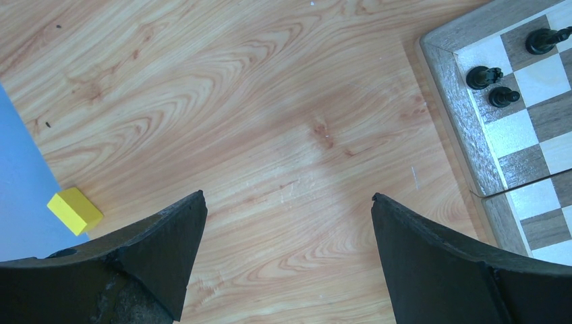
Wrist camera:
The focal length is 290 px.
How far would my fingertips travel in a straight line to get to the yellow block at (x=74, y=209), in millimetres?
307 millimetres from the fingertips.
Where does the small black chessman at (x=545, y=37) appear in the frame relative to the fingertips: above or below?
The small black chessman at (x=545, y=37) appears above the fingertips in the frame.
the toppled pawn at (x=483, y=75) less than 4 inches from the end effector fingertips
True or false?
false
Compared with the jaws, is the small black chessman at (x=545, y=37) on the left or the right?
Right!
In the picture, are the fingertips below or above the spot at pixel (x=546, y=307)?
In the picture, the fingertips are above the spot at pixel (x=546, y=307).
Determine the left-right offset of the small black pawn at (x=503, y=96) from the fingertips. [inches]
Best guess: 6.4 inches to the right.
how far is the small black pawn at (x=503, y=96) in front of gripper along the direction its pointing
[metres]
I'd say 0.098 metres.
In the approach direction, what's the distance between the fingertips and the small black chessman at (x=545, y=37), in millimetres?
Still 120 millimetres.
